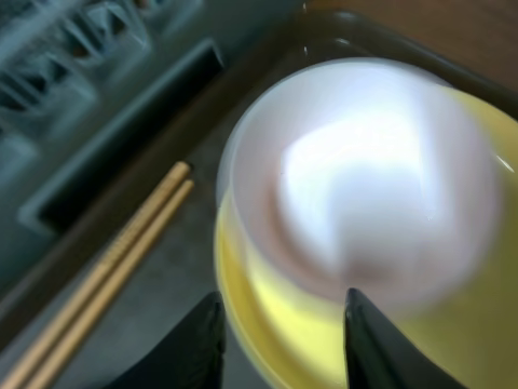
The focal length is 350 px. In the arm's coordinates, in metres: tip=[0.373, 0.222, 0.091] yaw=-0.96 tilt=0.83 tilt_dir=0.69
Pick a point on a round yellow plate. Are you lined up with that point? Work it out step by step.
Round yellow plate: pixel (509, 335)
Where the gripper would land if it went straight down: (292, 330)
Offset right in the picture ≈ 0.105 m
Offset up in the picture ≈ -0.002 m
Picture right, in the arm's axes = (cos(yaw), sin(yaw)) = (cos(-0.96), sin(-0.96)) = (0.574, -0.819)
Picture up, in the arm's axes = (-sin(yaw), cos(yaw)) = (0.819, 0.574)
Move = offset right × picture right + offset up × picture up = 0.105 × (0.574, -0.819) + (-0.002) × (0.819, 0.574) = (0.059, -0.087) m
Goal = tip + move = (0.373, 0.222) + (0.059, -0.087) = (0.432, 0.135) m
Length of the move = √(0.059² + (-0.087)²) = 0.105 m
Lined up (within 0.02 m)? 0.105 ≥ 0.02, so no
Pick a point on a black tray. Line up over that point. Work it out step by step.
Black tray: pixel (322, 36)
Where the gripper would land if it went straight down: (292, 330)
Offset right in the picture ≈ 0.023 m
Offset up in the picture ≈ 0.191 m
Picture right, in the arm's axes = (cos(yaw), sin(yaw)) = (cos(-0.96), sin(-0.96)) = (0.574, -0.819)
Picture up, in the arm's axes = (-sin(yaw), cos(yaw)) = (0.819, 0.574)
Move = offset right × picture right + offset up × picture up = 0.023 × (0.574, -0.819) + 0.191 × (0.819, 0.574) = (0.170, 0.091) m
Goal = tip + move = (0.373, 0.222) + (0.170, 0.091) = (0.543, 0.313) m
Length of the move = √(0.170² + 0.091²) = 0.193 m
Already lined up (within 0.02 m)? 0.193 ≥ 0.02, so no
